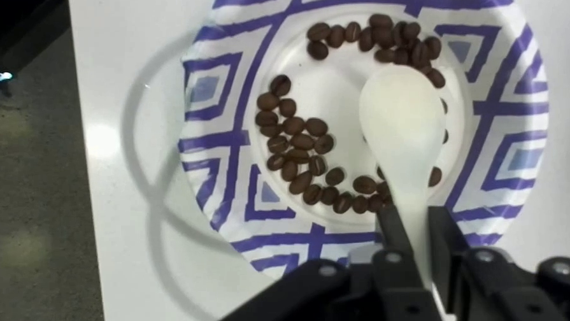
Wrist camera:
The off-white plastic spoon near (401,116) has a depth from the camera of 0.180 m.
Taking depth into account, pixel (460,183) and pixel (390,249) are 0.109 m apart.
In camera coordinates, pixel (474,16) has a depth of 0.190 m.
A straight line from the off-white plastic spoon near (401,116) to pixel (528,2) would be 0.095 m long.
